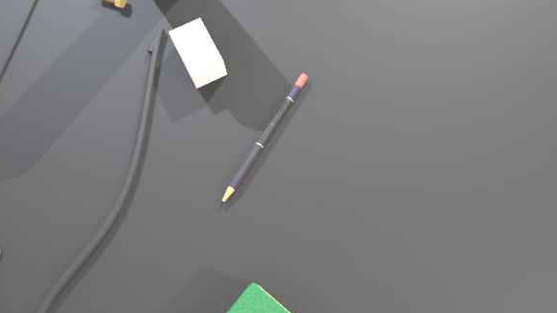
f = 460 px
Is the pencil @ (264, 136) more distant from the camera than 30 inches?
nope
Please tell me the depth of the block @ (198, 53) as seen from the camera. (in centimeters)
41.6 centimeters
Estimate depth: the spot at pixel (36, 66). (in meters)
0.447 meters
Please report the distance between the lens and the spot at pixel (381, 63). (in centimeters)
43.5 centimeters
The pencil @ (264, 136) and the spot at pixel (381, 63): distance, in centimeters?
13.4 centimeters
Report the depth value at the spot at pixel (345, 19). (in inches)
17.8 inches
